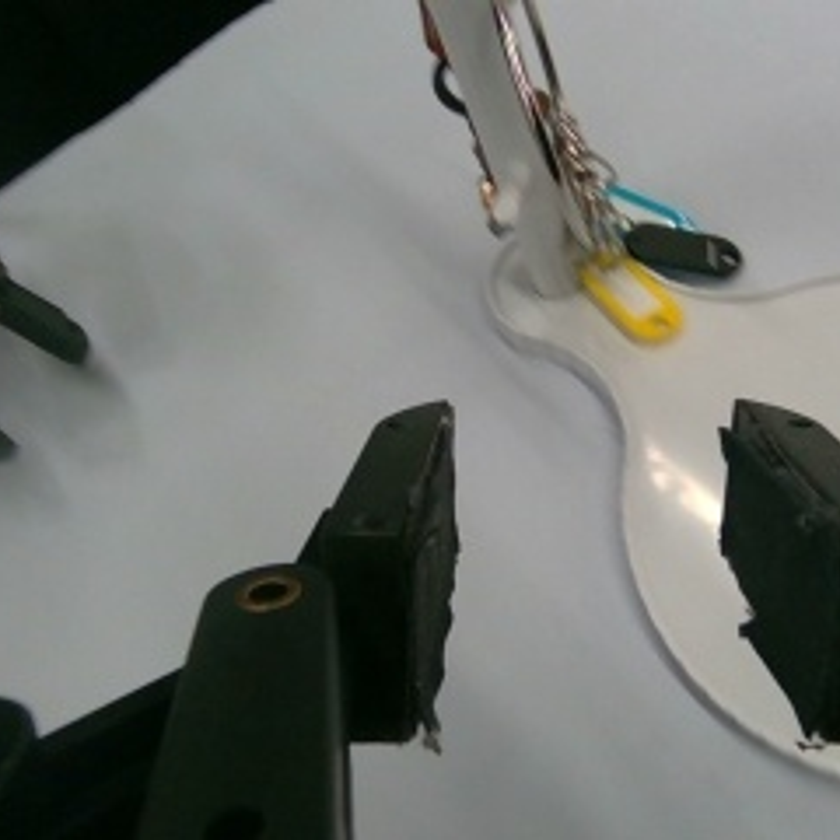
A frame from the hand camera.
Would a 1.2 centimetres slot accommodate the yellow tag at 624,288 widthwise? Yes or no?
No.
